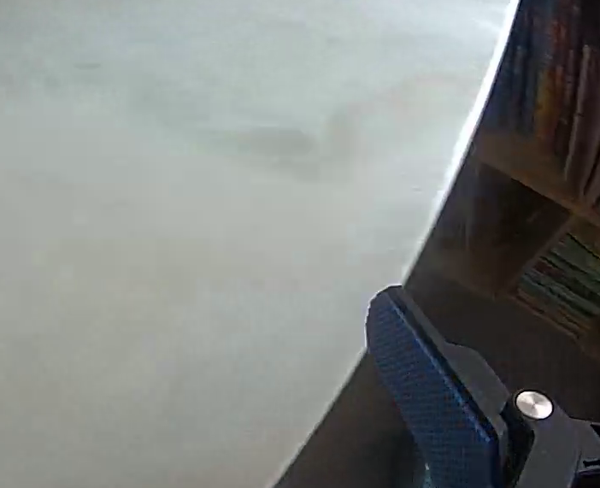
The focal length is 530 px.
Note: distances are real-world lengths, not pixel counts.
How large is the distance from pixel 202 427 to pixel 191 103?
0.18m

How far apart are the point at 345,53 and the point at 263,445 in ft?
0.79

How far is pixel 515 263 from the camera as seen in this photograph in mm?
1011

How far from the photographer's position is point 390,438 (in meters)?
0.96

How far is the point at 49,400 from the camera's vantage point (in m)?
0.22

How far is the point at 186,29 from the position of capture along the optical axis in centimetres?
32.6

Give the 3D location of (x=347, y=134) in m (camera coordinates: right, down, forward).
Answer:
(0.028, -0.062, 0.299)

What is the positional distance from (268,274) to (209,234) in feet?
0.12

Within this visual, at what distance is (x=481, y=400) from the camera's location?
8.4 centimetres

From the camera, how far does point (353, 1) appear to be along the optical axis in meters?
0.35

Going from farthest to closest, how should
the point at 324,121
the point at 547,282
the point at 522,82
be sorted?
the point at 547,282 > the point at 522,82 > the point at 324,121

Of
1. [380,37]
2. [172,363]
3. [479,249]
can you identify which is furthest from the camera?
[479,249]

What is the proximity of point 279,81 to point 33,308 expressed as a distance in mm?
194

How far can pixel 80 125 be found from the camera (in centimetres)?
28.4

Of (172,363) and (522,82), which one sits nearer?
(172,363)

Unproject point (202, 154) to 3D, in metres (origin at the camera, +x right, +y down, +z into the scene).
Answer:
(-0.053, -0.049, 0.283)

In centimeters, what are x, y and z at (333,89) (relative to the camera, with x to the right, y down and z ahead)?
(2.3, -9.3, 31.3)

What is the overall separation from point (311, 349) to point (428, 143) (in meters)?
0.14

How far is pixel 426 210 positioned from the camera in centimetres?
28.2

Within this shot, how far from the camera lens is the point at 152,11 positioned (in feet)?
1.09

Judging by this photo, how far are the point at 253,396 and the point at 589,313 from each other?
37.27 inches

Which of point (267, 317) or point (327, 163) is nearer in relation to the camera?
point (267, 317)

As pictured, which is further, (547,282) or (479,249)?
(479,249)
